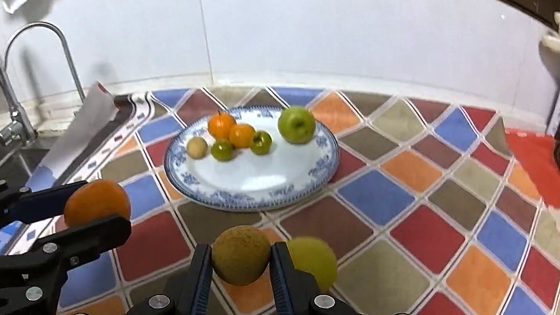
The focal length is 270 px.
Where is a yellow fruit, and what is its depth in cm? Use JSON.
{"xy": [242, 248], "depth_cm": 11.0}
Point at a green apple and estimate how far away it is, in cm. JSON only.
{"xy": [297, 122], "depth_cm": 32.9}
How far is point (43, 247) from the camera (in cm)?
9.0
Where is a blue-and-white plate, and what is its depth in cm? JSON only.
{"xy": [250, 182], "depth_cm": 30.3}
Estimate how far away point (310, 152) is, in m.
0.330
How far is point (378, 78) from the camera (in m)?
0.379
